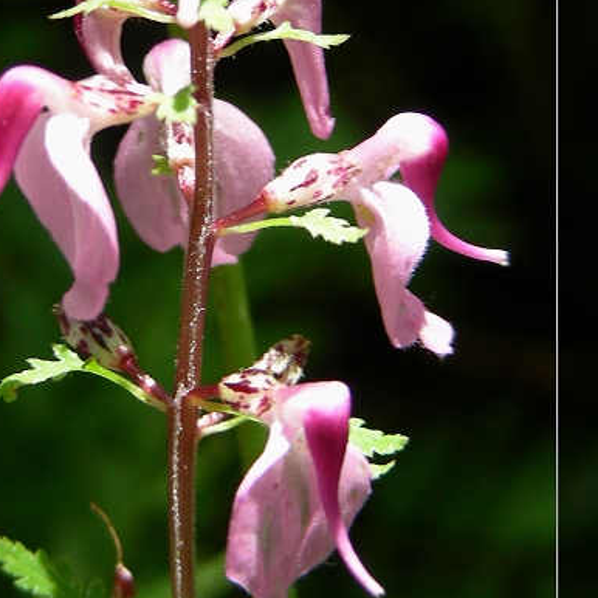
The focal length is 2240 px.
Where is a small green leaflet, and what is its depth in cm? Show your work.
Location: (61, 371)
Edge pixels: (3, 378), (155, 400)
Apparent size = √((155 − 3)² + (400 − 378)²) = 154 px
True size ≈ 1.2 cm
Distance from the camera = focal length × true size / apparent size = 2240 × 1.2 / 154 = 17.5 cm
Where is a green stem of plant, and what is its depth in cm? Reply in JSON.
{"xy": [248, 453], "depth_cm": 20.3}
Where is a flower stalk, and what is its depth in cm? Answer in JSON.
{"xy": [192, 366], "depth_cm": 18.1}
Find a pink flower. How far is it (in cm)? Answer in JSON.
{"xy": [296, 499], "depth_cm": 17.9}
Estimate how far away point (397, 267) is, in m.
0.182
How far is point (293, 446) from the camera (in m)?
0.180
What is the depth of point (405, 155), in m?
0.187
